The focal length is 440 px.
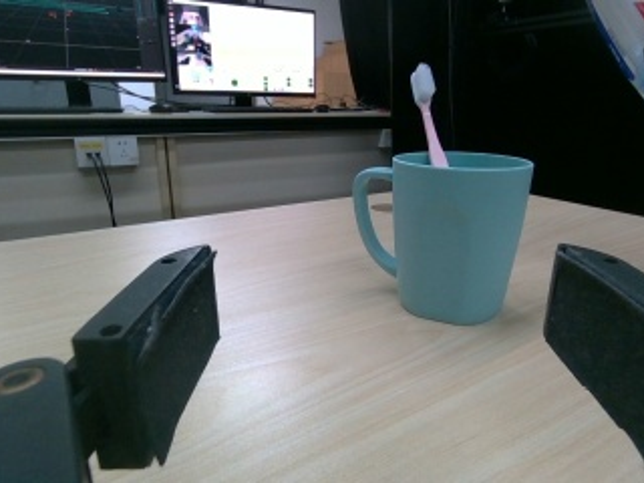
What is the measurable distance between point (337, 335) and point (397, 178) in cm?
10.4

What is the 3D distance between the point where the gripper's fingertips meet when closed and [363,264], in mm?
272

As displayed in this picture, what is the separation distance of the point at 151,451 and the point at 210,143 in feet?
4.98

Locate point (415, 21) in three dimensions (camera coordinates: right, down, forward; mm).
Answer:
(293, -687, 1347)

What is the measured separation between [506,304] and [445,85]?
4.311 ft

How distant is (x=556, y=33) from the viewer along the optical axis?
4.094 feet

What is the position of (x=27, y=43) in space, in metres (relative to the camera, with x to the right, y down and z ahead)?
(-0.964, -0.650, 1.459)

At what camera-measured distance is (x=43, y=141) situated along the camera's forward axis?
123.4 cm

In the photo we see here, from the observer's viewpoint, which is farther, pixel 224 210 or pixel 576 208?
pixel 224 210

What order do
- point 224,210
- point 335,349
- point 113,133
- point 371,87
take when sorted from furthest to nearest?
point 371,87 → point 224,210 → point 113,133 → point 335,349

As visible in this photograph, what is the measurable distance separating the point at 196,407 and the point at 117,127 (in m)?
1.10

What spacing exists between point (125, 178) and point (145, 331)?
4.771ft

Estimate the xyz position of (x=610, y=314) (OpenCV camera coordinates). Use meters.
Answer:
(0.053, 0.013, 0.077)

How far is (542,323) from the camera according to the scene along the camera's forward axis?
0.28 metres

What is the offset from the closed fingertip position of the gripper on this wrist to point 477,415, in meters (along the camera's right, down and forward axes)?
(0.058, 0.073, 0.084)

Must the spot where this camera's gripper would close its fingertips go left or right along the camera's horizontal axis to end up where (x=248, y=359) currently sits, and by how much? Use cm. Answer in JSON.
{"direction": "left", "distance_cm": 5.4}

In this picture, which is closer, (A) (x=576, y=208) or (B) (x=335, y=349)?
(B) (x=335, y=349)

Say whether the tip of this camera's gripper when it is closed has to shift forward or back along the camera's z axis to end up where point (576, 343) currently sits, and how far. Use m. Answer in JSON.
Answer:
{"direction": "back", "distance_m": 0.025}

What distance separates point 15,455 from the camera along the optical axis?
0.05 metres

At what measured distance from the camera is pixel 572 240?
444 millimetres

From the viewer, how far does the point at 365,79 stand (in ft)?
6.79

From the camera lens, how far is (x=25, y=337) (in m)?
0.27

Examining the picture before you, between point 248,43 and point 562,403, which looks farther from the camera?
point 248,43

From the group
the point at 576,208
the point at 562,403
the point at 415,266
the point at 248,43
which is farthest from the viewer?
the point at 248,43

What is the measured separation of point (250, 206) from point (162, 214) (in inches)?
12.66

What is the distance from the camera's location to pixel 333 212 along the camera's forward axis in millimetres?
562

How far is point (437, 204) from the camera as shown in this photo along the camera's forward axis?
0.25m
